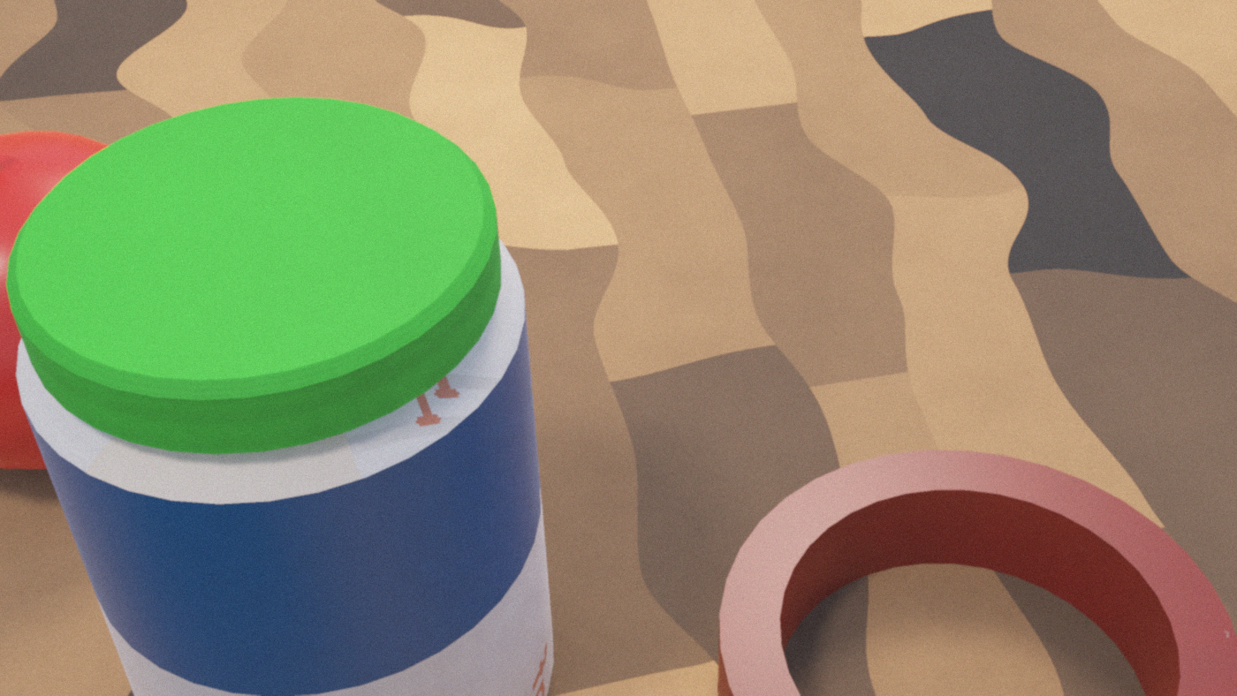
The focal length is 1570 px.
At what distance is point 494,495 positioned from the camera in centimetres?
26.1

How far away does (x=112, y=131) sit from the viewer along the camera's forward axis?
48.5 cm

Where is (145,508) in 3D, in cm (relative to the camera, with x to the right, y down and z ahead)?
(-7.1, 2.4, 23.6)

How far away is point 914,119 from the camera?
0.479 metres

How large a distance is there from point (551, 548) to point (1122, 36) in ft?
0.920

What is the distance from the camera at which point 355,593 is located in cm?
25.0

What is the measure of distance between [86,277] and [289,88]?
0.890 ft

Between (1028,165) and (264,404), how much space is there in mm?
298

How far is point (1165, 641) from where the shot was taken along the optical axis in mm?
308

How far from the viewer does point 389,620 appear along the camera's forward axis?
25.7cm

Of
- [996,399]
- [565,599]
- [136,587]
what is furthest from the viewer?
[996,399]

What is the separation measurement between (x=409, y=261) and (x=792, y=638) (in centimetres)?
13.8

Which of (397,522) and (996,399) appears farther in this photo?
(996,399)

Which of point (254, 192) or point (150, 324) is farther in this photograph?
point (254, 192)

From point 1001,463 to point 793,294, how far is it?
97mm

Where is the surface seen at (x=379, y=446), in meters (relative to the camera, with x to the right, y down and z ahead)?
(-0.036, 0.015, 0.236)

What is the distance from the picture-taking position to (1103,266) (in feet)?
1.392

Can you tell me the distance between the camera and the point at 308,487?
0.763ft

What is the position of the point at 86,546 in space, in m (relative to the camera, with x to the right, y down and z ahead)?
(-0.088, 0.033, 0.258)

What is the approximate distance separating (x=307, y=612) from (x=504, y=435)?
1.67 inches

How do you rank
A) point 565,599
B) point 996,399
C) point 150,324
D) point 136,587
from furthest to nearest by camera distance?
point 996,399 → point 565,599 → point 136,587 → point 150,324

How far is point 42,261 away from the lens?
0.243 m

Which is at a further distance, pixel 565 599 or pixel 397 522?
pixel 565 599
